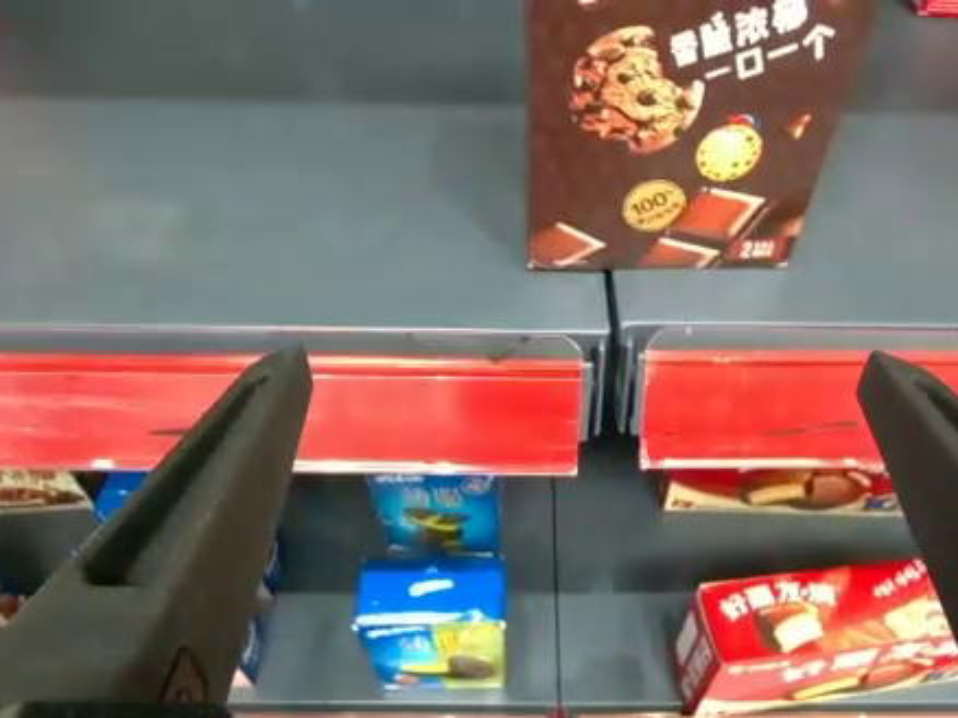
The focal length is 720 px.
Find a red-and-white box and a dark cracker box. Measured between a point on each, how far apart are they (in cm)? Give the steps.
Red-and-white box: pixel (801, 635), depth ≈ 46.5 cm
Dark cracker box: pixel (685, 88), depth ≈ 19.3 cm
Difference across the image ≈ 27.5 cm
Depth difference = 46.5 - 19.3 = 27.2 cm
Total distance = √(difference across the image² + depth difference²) = √(27.5² + 27.2²) = 38.7 cm
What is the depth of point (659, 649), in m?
0.574
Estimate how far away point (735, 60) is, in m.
0.187
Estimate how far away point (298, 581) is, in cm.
59.8
